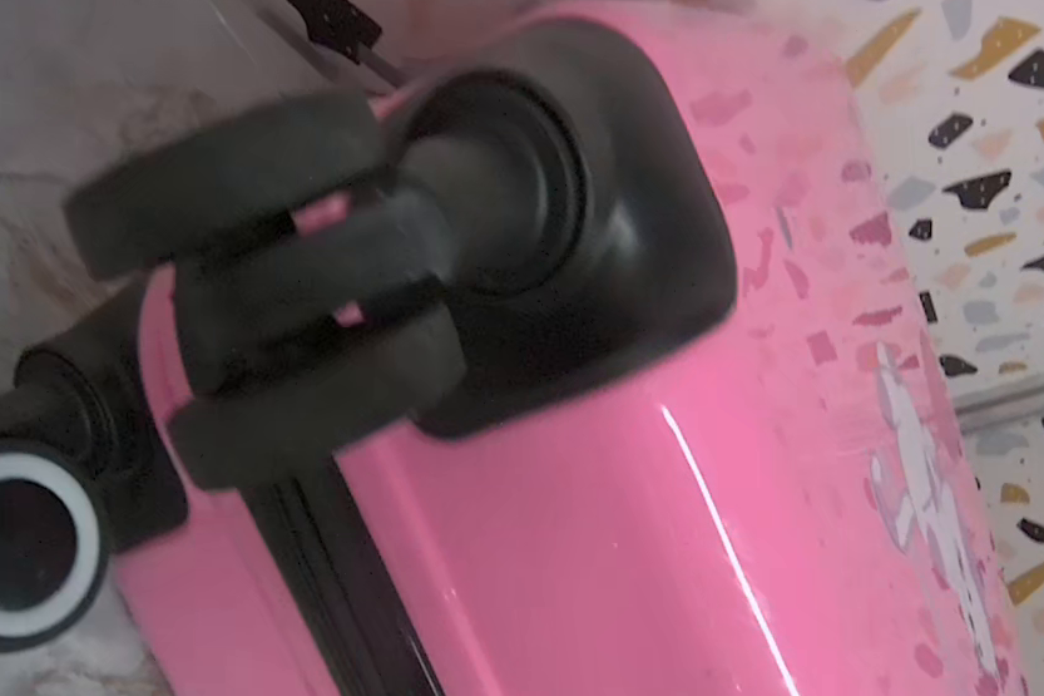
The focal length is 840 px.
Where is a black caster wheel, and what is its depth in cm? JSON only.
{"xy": [386, 369], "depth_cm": 14.0}
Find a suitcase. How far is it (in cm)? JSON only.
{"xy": [495, 442], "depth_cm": 19.6}
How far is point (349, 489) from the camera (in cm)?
21.8
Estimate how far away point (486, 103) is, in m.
0.17
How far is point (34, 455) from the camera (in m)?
0.23
